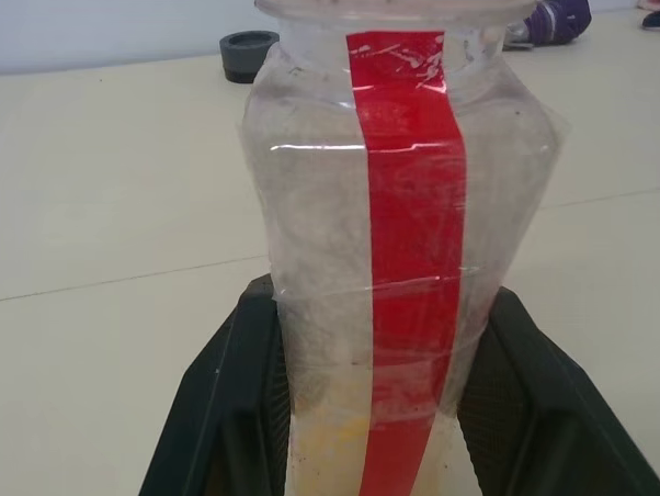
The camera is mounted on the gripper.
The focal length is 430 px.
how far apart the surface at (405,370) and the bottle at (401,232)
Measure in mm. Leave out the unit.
22

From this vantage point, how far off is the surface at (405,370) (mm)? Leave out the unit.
67

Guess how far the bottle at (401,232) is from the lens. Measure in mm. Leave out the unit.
60

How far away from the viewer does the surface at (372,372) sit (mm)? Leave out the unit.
68

